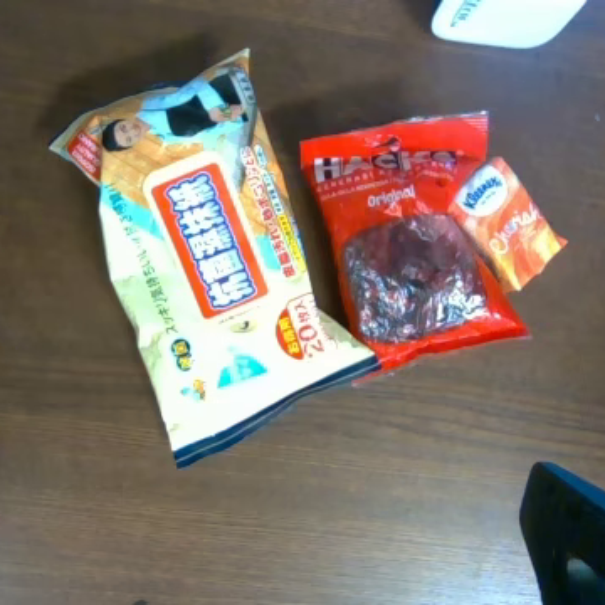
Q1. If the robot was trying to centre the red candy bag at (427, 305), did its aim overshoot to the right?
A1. no

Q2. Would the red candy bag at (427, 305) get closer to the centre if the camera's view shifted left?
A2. no

